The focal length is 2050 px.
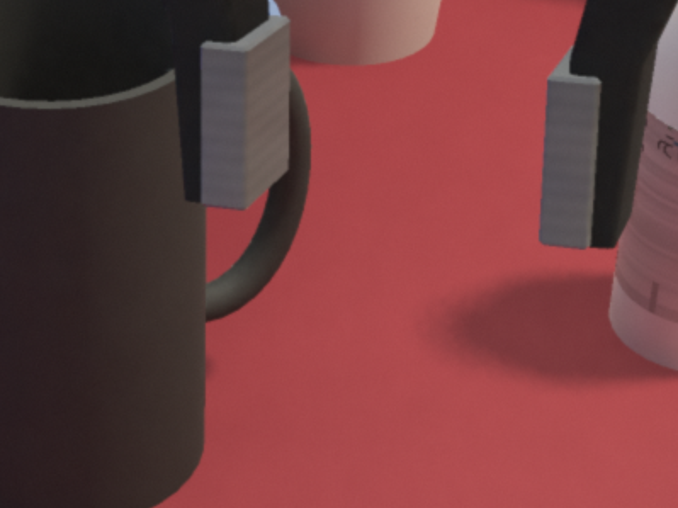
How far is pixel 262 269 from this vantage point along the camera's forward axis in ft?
1.713

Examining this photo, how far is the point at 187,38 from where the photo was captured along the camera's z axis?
0.269m

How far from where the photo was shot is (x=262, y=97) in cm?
27.4

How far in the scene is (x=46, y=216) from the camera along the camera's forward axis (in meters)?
0.440

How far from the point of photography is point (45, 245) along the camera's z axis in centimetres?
44.4

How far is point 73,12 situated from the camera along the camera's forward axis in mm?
484
